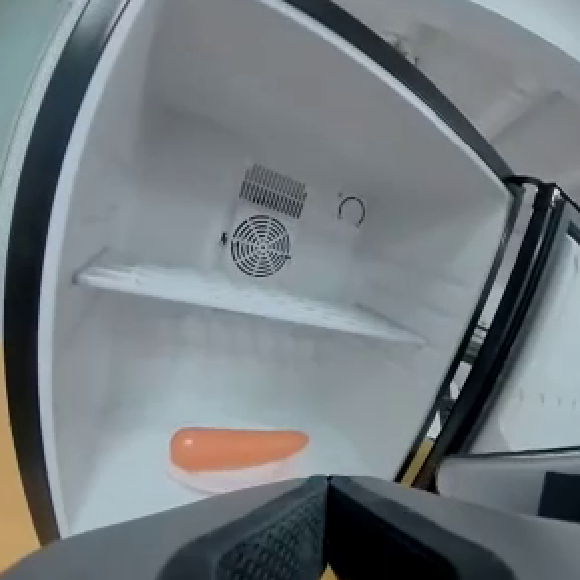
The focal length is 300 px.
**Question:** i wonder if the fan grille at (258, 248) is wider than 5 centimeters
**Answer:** Yes.

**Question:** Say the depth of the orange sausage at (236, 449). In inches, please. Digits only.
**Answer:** 12.6

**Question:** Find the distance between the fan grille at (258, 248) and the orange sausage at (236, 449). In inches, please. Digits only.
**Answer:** 9.9

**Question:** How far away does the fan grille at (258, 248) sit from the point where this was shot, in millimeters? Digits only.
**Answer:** 381

